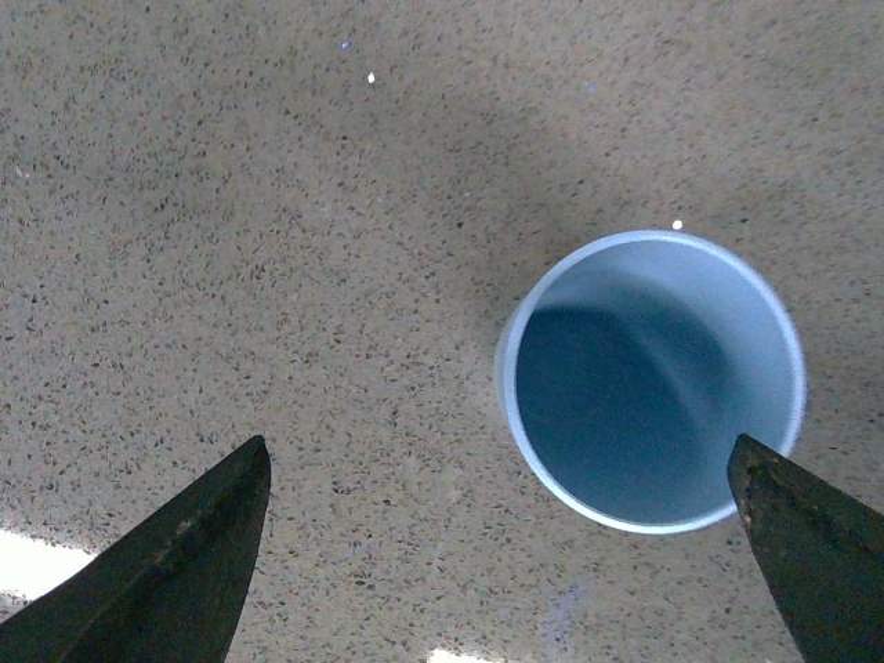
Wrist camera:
[request] With respect to the gripper, is the blue cup located on the left or on the right?
[reply] right
[request] how far is the blue cup in front of gripper along the direction its pointing
[centimetres]
[reply] 10.9
